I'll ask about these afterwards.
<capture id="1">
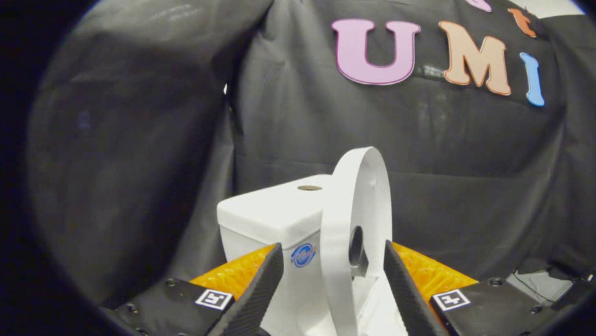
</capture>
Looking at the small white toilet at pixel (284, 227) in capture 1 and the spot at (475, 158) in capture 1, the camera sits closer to the small white toilet at pixel (284, 227) in capture 1.
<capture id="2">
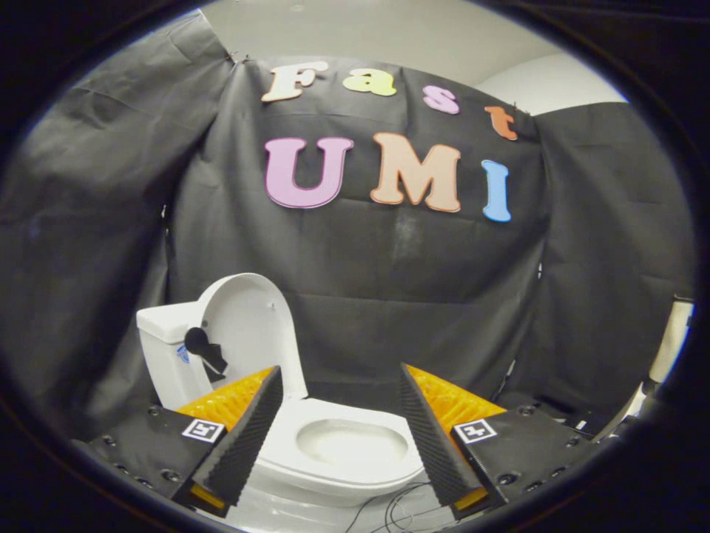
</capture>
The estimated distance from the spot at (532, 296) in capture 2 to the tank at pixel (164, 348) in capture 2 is 1310 mm.
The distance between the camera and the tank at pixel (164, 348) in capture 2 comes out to 281 mm.
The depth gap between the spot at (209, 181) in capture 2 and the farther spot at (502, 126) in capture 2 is 132 mm.
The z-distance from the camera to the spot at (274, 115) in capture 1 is 662 mm.
